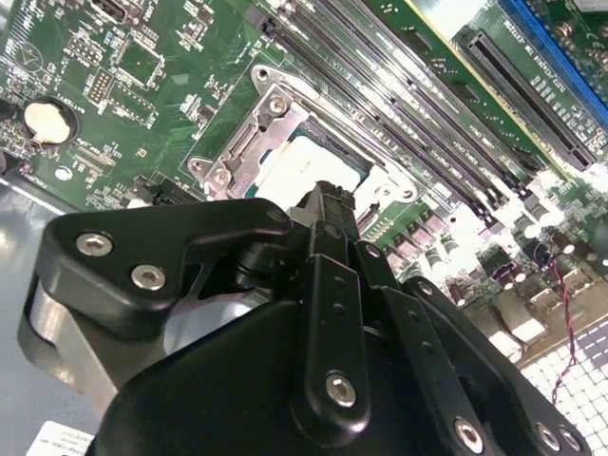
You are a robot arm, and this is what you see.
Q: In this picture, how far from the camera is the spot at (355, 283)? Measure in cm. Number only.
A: 9.6
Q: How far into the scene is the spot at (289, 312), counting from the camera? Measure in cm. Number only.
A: 8.4
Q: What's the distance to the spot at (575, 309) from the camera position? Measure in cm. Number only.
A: 21.0
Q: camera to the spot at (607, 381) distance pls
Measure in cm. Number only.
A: 18.3
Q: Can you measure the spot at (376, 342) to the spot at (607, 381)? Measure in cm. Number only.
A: 17.0
